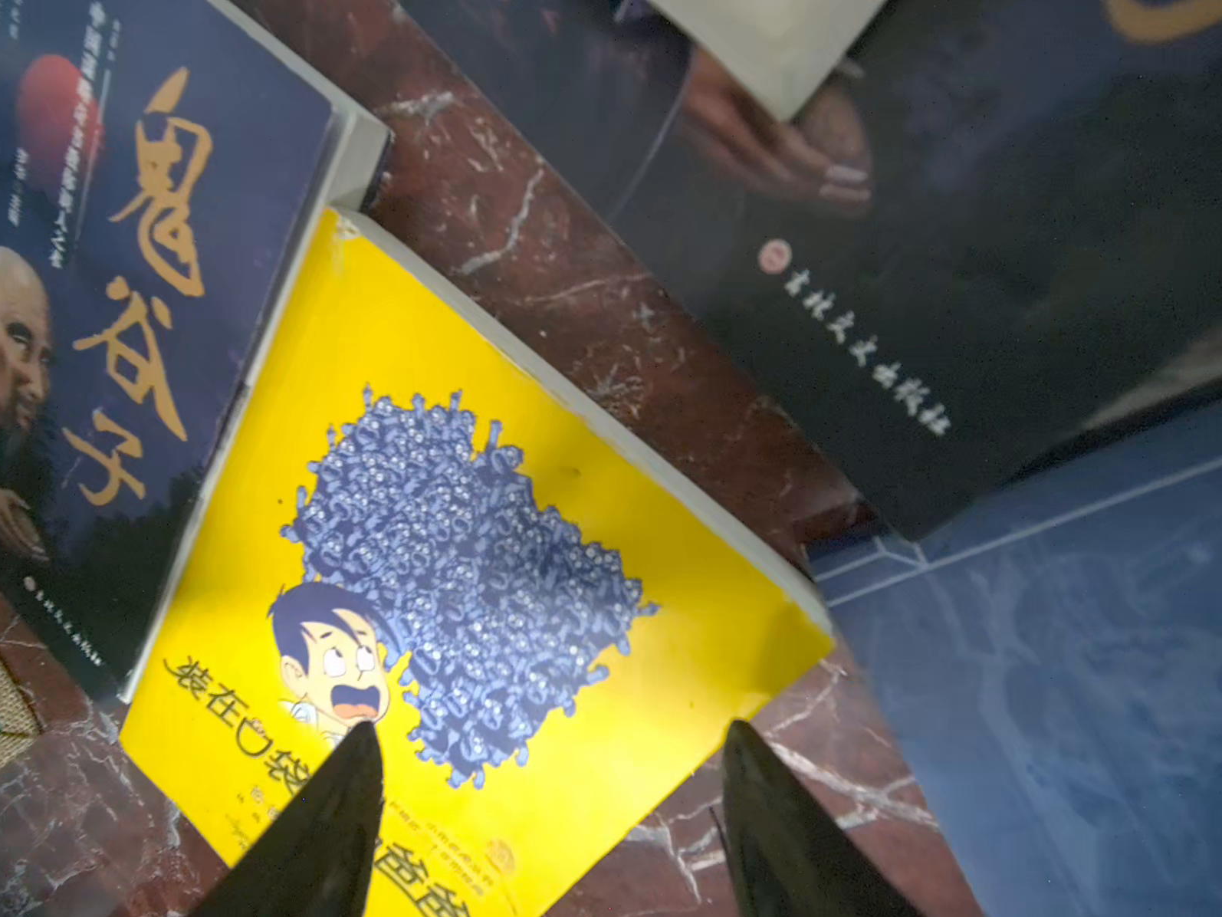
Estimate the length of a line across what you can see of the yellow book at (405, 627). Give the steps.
True size ≈ 14.4 cm
Edge pixels: (220, 473), (638, 820)
Size in pixels = √((638 - 220)² + (820 - 473)²) = 543 px
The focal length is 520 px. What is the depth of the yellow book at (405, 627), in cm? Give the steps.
Distance from the camera = focal length × true size / size in pixels = 520 × 14.4 / 543 = 13.8 cm
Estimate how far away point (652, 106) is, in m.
0.095
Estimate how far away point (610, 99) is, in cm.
9.7
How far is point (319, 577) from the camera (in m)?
0.150
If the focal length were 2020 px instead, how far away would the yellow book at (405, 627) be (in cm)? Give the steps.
Distance from the camera = focal length × true size / size in pixels = 2020 × 14.4 / 543 = 53.6 cm
